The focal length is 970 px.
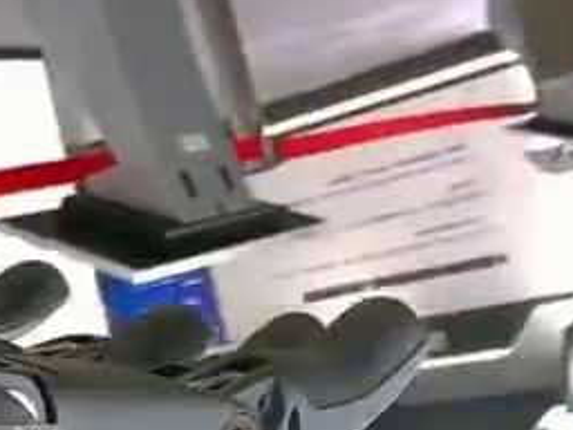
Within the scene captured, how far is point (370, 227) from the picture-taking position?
6.724 metres

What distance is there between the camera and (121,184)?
1520 millimetres

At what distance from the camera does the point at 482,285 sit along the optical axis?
650.7 cm

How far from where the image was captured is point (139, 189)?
4.918 ft

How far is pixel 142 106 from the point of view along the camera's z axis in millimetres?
1478

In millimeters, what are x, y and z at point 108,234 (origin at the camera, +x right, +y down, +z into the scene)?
(-258, 26, 1384)

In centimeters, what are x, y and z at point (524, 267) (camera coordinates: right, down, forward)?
(148.0, 31.0, 638.3)

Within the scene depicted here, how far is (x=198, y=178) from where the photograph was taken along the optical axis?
1514 mm

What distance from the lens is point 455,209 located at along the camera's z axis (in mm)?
6496

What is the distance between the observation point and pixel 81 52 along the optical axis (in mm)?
1536

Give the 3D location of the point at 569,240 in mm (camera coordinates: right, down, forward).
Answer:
(1727, 137, 6259)

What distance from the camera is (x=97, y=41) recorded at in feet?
4.924
